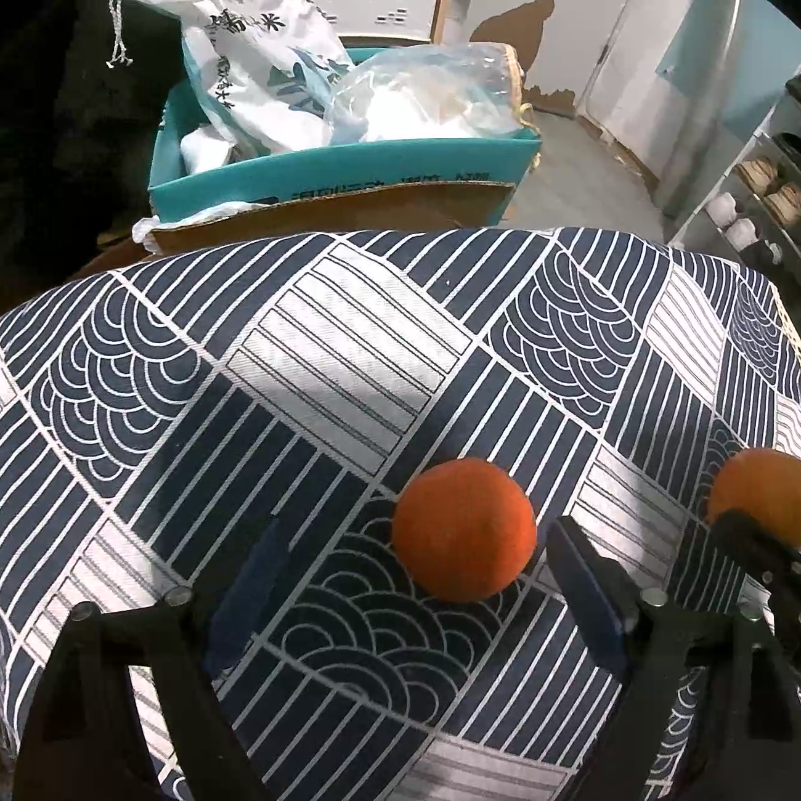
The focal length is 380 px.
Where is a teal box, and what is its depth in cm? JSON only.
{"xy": [364, 165], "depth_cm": 24.7}
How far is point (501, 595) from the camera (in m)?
0.132
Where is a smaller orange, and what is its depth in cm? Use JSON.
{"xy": [464, 532], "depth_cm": 10.0}
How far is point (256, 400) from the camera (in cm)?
13.3
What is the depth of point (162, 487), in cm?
11.4
